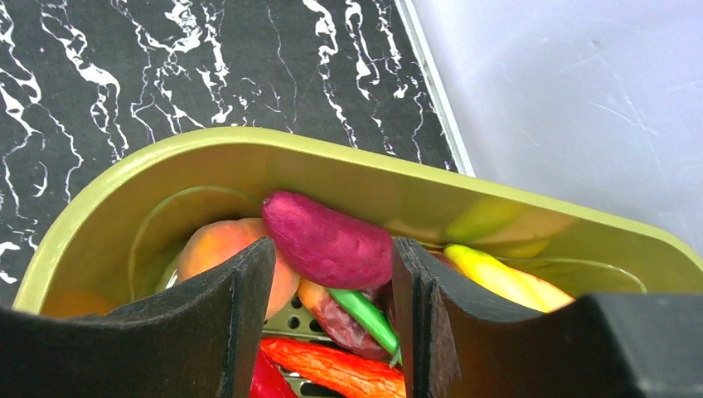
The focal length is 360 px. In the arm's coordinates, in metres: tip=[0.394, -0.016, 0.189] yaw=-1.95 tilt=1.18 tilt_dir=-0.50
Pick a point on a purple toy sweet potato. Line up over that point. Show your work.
Purple toy sweet potato: at (335, 248)
Spot straight below the gripper: (305, 262)
Offset right in the image ≈ 0.017 m
Offset up in the image ≈ 0.008 m
Image right, in the arm's axes = (cos(yaw), sin(yaw)) = (cos(-1.95), sin(-1.95)) = (-0.370, -0.929)
Image up, in the arm's axes = (-sin(yaw), cos(yaw)) = (0.929, -0.370)
Move = offset right × image right + offset up × image up = 0.017 × (-0.370, -0.929) + 0.008 × (0.929, -0.370) = (0.001, -0.019) m
New position = tip + move = (0.394, -0.016) + (0.001, -0.019) = (0.395, -0.035) m
Distance to move = √(0.001² + (-0.019)²) = 0.019 m
Lined up before the move (within 0.02 m)? 0.019 < 0.02, so yes
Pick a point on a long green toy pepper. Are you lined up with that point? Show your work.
Long green toy pepper: at (350, 298)
Spot straight below the gripper: (305, 262)
Offset right in the image ≈ 0.042 m
Offset up in the image ≈ -0.019 m
Image right, in the arm's axes = (cos(yaw), sin(yaw)) = (cos(-1.95), sin(-1.95)) = (-0.370, -0.929)
Image up, in the arm's axes = (-sin(yaw), cos(yaw)) = (0.929, -0.370)
Move = offset right × image right + offset up × image up = 0.042 × (-0.370, -0.929) + (-0.019) × (0.929, -0.370) = (-0.033, -0.032) m
New position = tip + move = (0.394, -0.016) + (-0.033, -0.032) = (0.361, -0.048) m
Distance to move = √((-0.033)² + (-0.032)²) = 0.046 m
Lined up (within 0.02 m)? 0.046 ≥ 0.02, so no
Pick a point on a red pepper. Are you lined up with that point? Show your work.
Red pepper: at (362, 377)
Spot straight below the gripper: (305, 262)
Offset right in the image ≈ 0.055 m
Offset up in the image ≈ -0.074 m
Image right, in the arm's axes = (cos(yaw), sin(yaw)) = (cos(-1.95), sin(-1.95)) = (-0.370, -0.929)
Image up, in the arm's axes = (-sin(yaw), cos(yaw)) = (0.929, -0.370)
Move = offset right × image right + offset up × image up = 0.055 × (-0.370, -0.929) + (-0.074) × (0.929, -0.370) = (-0.089, -0.024) m
New position = tip + move = (0.394, -0.016) + (-0.089, -0.024) = (0.305, -0.040) m
Distance to move = √((-0.089)² + (-0.024)²) = 0.092 m
Lined up (within 0.02 m)? 0.092 ≥ 0.02, so no
